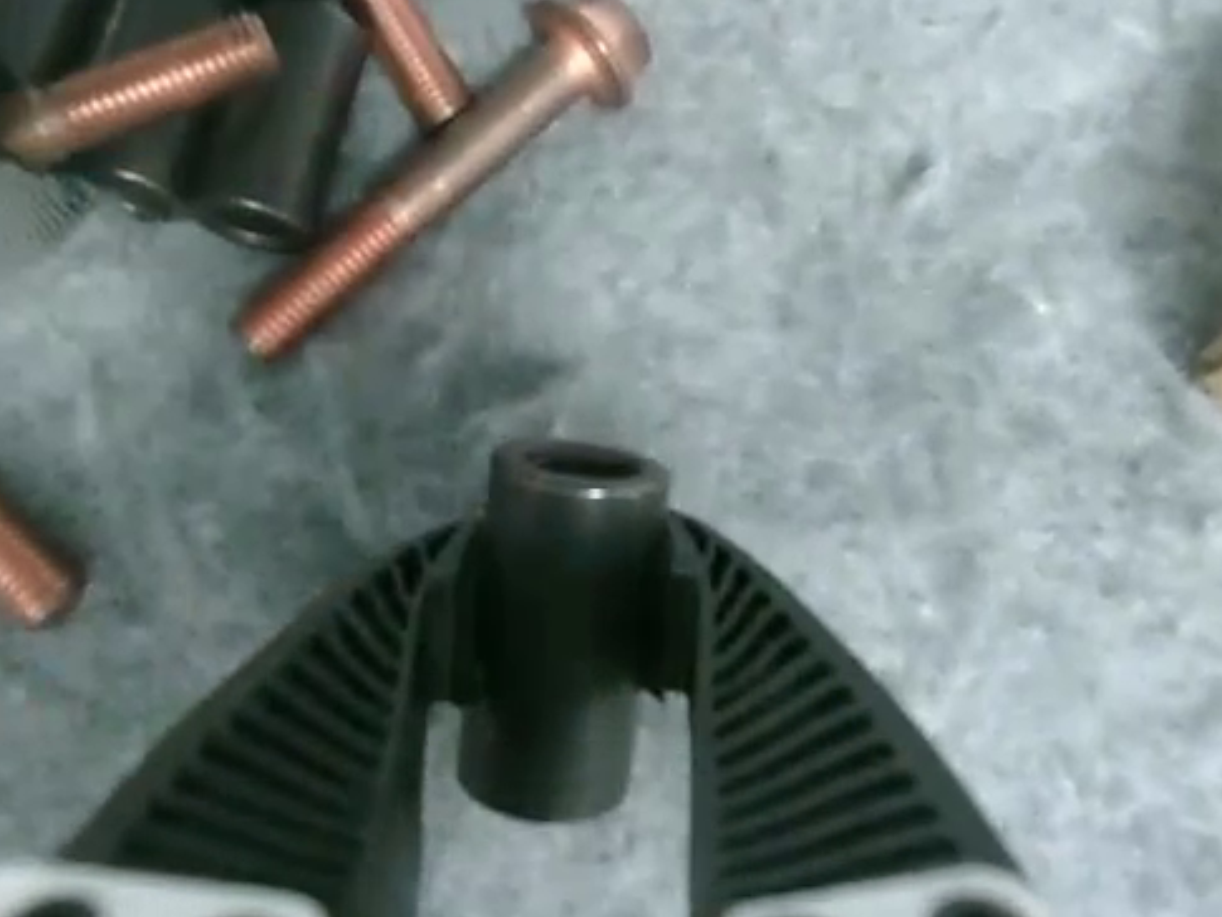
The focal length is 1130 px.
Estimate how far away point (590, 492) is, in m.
0.115
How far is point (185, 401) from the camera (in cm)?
16.0
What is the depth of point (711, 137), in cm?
17.8
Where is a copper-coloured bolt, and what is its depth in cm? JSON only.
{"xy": [66, 117], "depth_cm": 14.6}
